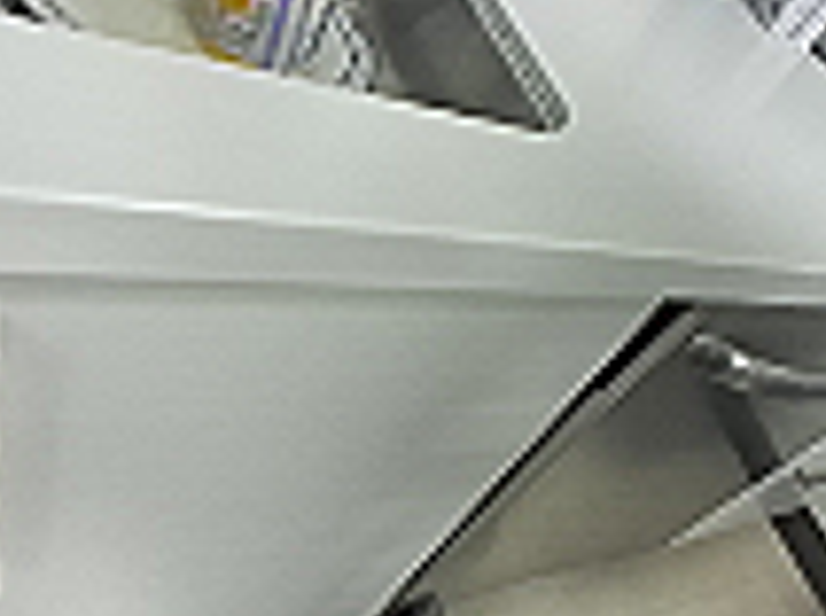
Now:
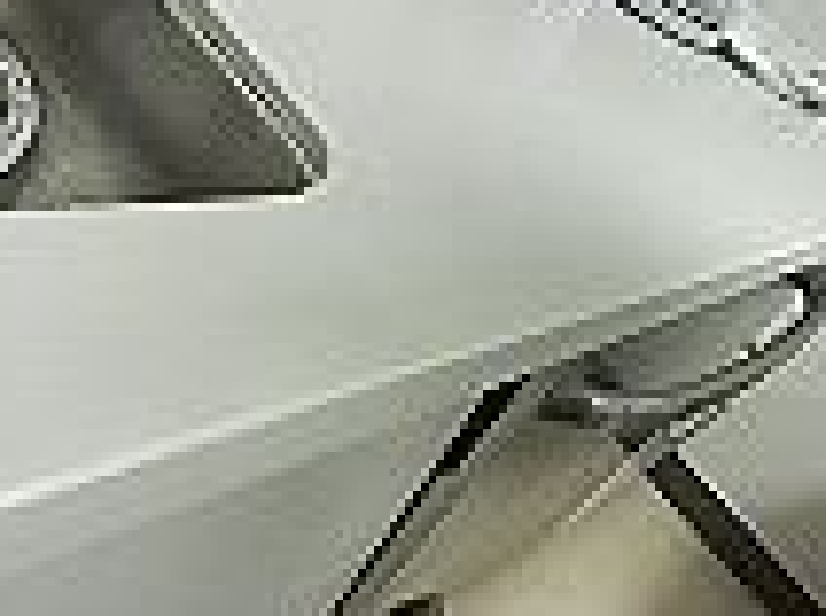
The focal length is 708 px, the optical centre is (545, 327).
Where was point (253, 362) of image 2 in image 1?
[503, 215]
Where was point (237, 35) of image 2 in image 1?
[521, 31]
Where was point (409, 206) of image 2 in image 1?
[614, 160]
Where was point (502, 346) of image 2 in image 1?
[661, 263]
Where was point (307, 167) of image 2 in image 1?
[550, 124]
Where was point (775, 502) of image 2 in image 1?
out of view
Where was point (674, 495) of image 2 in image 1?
[798, 550]
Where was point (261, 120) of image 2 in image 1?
[524, 90]
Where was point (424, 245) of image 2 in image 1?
[620, 187]
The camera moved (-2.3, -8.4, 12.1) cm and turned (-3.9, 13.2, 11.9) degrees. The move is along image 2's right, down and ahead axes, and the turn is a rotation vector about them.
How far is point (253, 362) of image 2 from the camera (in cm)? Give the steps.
Match in image 1: (503, 215)
Lens distortion: small
Without the rotation = (503, 215) rotated by (3.9, -13.2, -11.9) degrees = (304, 188)
Disparity in y = 188 - 362 = -174 px
Pixels from centre = 188 - 327 = -139 px
Depth = (focal length * move down - pixels from centre * move ahead) / disparity = (708 * (-8.4) - (-139) * 12.1) / (-174) = (-5947.2 - (-1681.9)) / (-174) = -4265.3 / (-174) = 24.5 cm
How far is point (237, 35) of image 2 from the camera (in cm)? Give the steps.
Match in image 1: (521, 31)
Lens distortion: small
Without the rotation = (521, 31) rotated by (3.9, -13.2, -11.9) degrees = (279, -13)
Disparity in y = -13 - 35 = -48 px
Pixels from centre = -13 - 327 = -340 px
Depth = (focal length * move down - pixels from centre * move ahead) / disparity = (708 * (-8.4) - (-340) * 12.1) / (-48) = (-5947.2 - (-4114)) / (-48) = -1833.2 / (-48) = 38.2 cm
